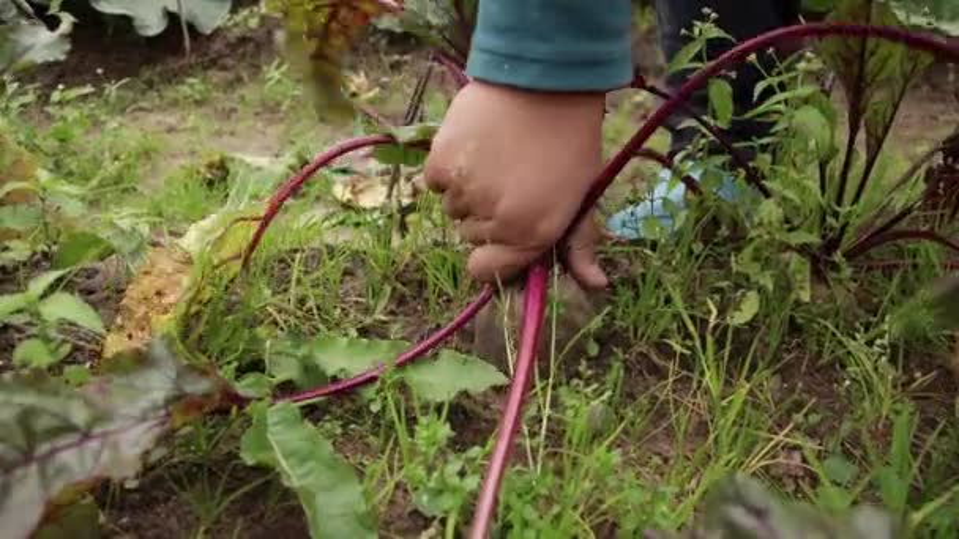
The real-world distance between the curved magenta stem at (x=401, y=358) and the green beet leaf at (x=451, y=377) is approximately 3.7 centimeters.
